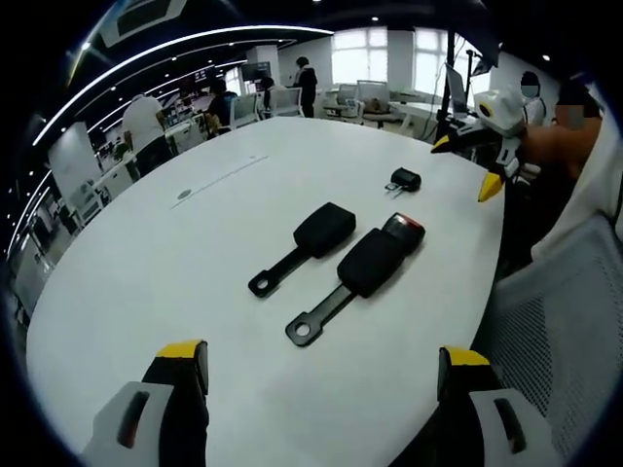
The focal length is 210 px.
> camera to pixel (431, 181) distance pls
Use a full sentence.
The distance from the camera to pixel (431, 181) is 0.374m.
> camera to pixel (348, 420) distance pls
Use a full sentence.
The distance from the camera to pixel (348, 420) is 0.125m.
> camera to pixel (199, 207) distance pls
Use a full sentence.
The distance from the camera to pixel (199, 207) is 0.335m.
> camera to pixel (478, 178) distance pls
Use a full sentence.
The distance from the camera to pixel (478, 178) is 0.406m.
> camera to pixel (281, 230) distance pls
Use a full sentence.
The distance from the camera to pixel (281, 230) is 0.285m.
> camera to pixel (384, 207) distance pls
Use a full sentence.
The distance from the camera to pixel (384, 207) is 0.312m.
